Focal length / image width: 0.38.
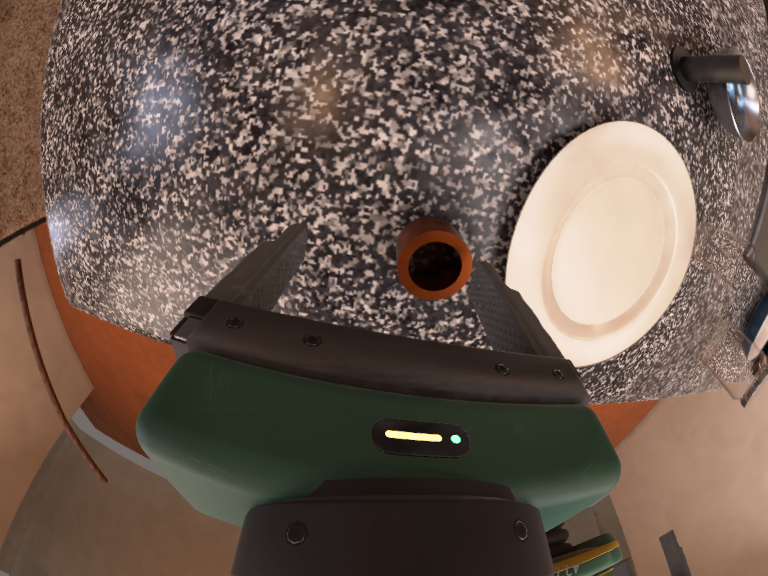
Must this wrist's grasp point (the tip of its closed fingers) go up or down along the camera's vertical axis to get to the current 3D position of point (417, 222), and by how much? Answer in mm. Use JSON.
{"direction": "up", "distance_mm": 33}

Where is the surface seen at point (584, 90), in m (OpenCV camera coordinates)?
(0.173, -0.171, 0.169)

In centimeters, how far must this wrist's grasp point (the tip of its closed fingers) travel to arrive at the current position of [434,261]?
7.8

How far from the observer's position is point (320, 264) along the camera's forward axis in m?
0.254

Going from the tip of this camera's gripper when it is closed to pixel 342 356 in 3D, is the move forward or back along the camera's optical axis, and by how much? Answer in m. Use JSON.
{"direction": "back", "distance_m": 0.119}

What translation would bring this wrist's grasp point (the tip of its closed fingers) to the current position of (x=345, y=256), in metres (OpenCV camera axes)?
(-0.038, -0.009, 0.066)

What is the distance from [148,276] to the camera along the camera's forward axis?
0.858 ft

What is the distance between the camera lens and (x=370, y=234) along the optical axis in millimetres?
241

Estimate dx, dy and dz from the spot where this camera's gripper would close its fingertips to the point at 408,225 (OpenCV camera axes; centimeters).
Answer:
(1.5, -3.2, 4.6)

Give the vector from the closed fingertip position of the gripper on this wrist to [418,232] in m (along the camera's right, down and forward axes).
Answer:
(0.020, -0.021, 0.019)

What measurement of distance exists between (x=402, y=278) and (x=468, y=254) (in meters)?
0.052

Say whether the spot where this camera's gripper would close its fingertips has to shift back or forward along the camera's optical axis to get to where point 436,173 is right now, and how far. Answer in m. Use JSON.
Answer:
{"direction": "forward", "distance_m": 0.030}

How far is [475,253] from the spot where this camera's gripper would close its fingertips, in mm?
99

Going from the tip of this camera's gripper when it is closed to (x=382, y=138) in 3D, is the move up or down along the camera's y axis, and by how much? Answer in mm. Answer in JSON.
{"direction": "up", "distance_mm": 95}

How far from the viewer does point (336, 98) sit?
187mm

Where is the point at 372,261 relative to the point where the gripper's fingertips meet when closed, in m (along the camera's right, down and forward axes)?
(-0.015, -0.004, 0.068)

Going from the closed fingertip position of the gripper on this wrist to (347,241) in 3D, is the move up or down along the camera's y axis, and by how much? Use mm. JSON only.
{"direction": "up", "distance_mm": 21}

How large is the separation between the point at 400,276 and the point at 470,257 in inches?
2.11

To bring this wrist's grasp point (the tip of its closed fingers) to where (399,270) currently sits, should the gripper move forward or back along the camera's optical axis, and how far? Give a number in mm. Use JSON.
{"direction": "forward", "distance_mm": 27}

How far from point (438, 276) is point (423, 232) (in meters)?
0.067
